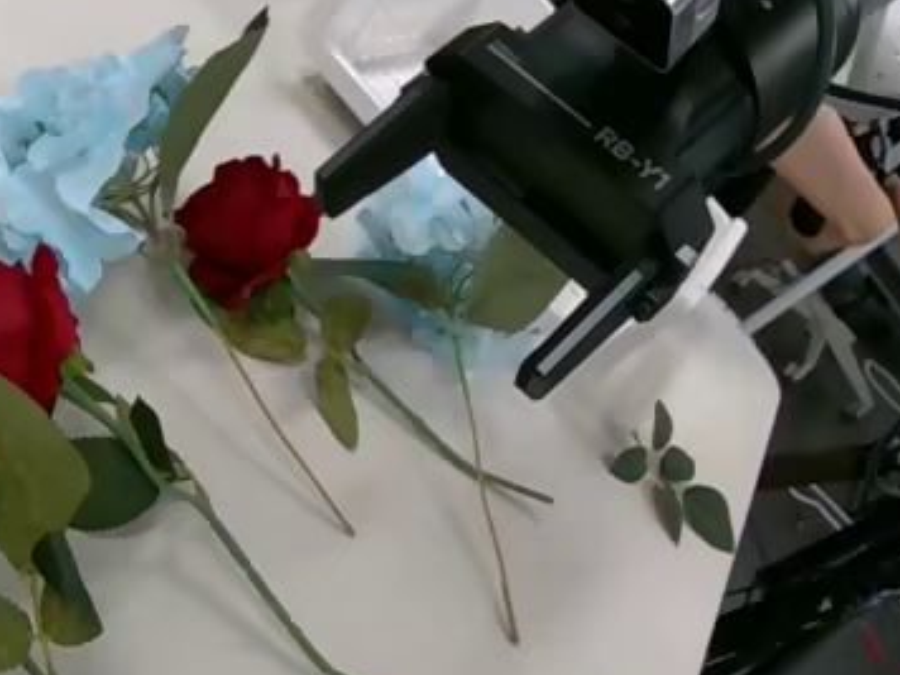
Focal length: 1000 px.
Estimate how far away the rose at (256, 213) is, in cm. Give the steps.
Physical size ≈ 8.1 cm
Opposite edges: (192, 278), (292, 178)
Apparent size = √((292 - 192)² + (278 - 178)²) = 141 px
Distance = focal length · physical size / apparent size = 1000 · 8.1 / 141 = 57.4 cm
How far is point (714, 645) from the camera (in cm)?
125.0
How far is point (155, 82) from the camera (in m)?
0.460
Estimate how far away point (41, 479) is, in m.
0.363
